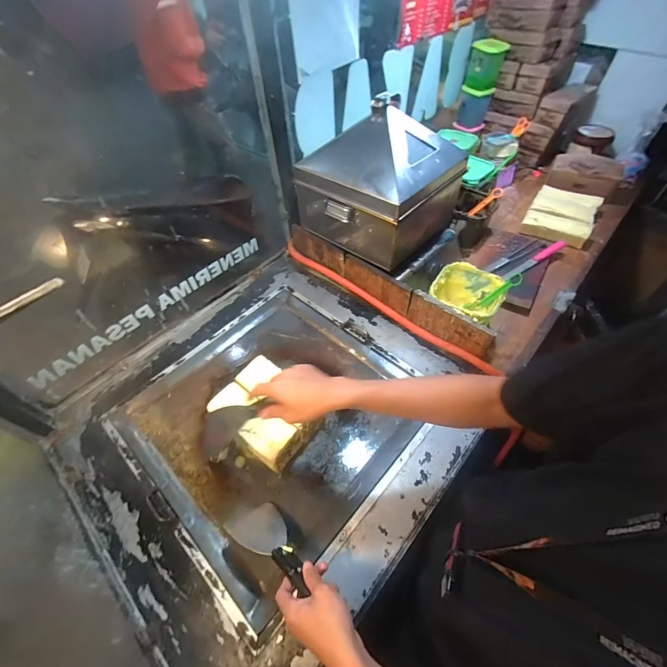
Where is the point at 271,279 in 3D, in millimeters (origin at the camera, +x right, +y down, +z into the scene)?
(-180, -158, 955)

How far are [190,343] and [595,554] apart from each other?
79.6 cm

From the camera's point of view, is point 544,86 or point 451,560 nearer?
point 451,560

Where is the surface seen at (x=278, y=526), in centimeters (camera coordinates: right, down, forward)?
(-9.0, 31.9, 54.0)

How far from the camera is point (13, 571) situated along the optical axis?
87.2cm

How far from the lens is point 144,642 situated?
472mm

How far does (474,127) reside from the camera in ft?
4.269

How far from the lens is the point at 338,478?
612mm

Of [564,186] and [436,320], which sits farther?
[564,186]

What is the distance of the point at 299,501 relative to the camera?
593 mm

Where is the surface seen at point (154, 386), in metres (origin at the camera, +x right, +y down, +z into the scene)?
(-0.405, 0.119, 0.740)

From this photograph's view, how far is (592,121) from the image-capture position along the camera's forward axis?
4.104 feet

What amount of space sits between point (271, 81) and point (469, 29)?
88.3 cm

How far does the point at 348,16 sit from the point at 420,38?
33.9 cm

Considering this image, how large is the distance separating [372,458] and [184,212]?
4.620 feet

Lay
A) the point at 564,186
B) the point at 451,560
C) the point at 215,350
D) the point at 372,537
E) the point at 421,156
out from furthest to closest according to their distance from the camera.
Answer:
the point at 564,186 > the point at 215,350 > the point at 421,156 > the point at 372,537 > the point at 451,560

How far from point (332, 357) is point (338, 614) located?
19.54 inches

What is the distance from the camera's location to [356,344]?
0.796 m

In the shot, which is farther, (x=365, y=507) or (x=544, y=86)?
(x=544, y=86)

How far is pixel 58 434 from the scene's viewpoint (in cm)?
68.3

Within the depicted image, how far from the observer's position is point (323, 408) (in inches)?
17.30

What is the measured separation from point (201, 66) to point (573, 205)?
1996mm

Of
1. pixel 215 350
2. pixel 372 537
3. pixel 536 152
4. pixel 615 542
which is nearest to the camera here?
pixel 615 542
